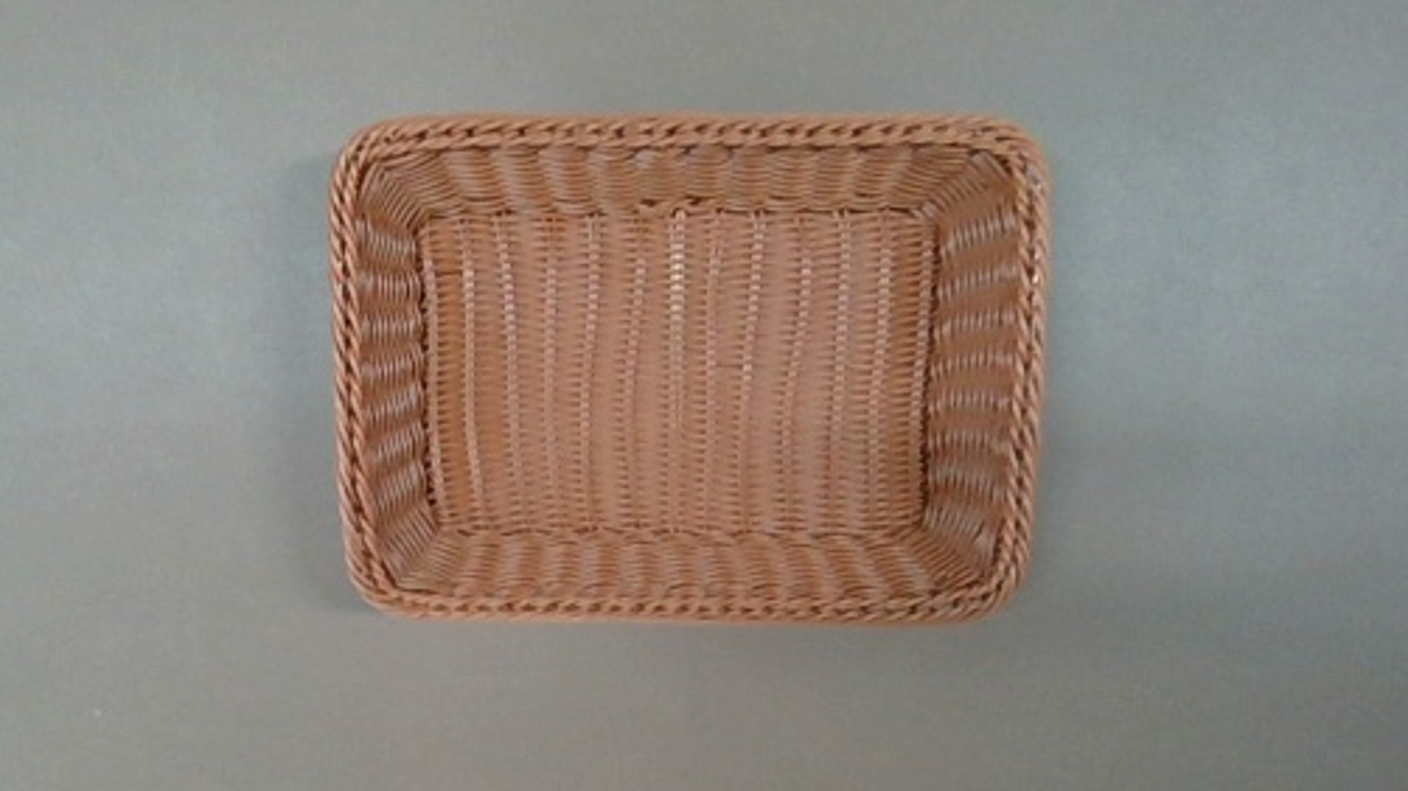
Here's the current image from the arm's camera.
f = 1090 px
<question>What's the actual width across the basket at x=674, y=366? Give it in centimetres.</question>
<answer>I'd say 24.2 cm.</answer>
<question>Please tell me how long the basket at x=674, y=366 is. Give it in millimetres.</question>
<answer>It measures roughly 343 mm.</answer>
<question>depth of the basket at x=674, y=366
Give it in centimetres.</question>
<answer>59.1 cm from the camera.</answer>
